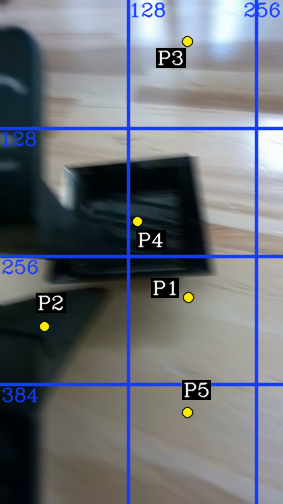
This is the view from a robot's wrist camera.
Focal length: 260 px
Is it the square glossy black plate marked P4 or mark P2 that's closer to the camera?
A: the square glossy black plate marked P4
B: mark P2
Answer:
B
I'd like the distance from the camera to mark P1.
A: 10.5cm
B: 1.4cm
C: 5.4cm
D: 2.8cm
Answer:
A
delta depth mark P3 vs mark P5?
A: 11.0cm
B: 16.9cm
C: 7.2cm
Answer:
A
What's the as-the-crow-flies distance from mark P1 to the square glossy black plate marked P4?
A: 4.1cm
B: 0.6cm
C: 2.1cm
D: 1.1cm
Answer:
A
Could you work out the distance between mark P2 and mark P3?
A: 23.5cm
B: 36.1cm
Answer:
A
